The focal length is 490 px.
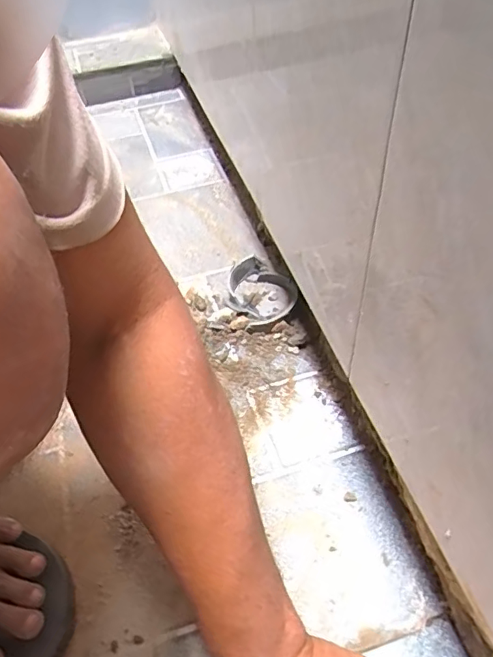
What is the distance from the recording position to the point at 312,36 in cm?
32.9

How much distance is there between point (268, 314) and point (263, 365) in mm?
73

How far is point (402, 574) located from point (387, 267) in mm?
272

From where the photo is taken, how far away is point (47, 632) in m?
0.383

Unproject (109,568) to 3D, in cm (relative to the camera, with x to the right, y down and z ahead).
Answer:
(-12.0, 21.0, 42.5)

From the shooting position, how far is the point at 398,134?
0.839 feet

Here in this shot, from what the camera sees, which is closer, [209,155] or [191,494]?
[191,494]

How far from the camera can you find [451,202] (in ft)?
0.724

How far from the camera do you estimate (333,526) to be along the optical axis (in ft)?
1.457

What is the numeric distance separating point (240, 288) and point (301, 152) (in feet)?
0.863

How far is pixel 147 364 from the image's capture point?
0.265m

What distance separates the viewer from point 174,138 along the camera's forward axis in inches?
35.02

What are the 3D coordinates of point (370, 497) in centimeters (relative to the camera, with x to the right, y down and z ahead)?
(11.5, 15.7, 46.2)

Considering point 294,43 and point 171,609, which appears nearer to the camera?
point 294,43

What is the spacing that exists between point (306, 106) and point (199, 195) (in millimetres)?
417

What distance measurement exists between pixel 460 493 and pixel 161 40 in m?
1.073

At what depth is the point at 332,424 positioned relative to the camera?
1.680 ft

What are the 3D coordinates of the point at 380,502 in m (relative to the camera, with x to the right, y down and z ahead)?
(0.124, 0.161, 0.459)

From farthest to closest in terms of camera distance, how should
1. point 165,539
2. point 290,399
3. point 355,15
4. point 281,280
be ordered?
1. point 281,280
2. point 290,399
3. point 165,539
4. point 355,15

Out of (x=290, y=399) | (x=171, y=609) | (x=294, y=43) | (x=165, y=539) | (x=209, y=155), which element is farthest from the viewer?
(x=209, y=155)

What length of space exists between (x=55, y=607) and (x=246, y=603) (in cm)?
19.1

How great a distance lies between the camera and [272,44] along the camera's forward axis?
41.1 centimetres

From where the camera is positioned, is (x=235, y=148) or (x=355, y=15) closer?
(x=355, y=15)
